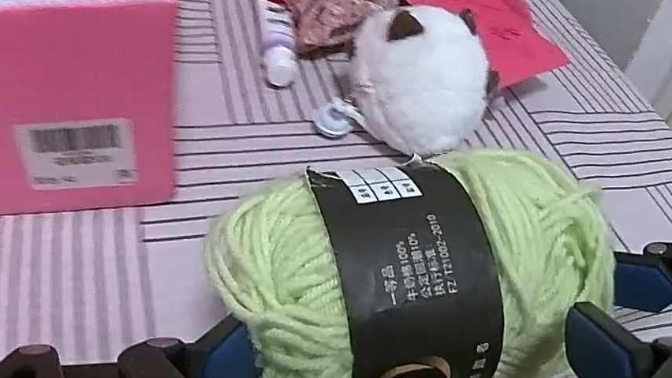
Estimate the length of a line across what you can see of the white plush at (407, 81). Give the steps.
Real span ≈ 7.5 cm
Edges: (349, 81), (488, 81)
Apparent span = 488 - 349 = 139 px
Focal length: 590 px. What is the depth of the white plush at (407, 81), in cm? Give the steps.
Distance from the camera = focal length * real span / apparent span = 590 * 7.5 / 139 = 31.8 cm
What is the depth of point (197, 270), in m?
0.243
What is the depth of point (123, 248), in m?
0.238
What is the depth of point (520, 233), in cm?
16.1
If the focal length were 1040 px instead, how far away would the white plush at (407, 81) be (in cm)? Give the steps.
Distance from the camera = focal length * real span / apparent span = 1040 * 7.5 / 139 = 56.1 cm
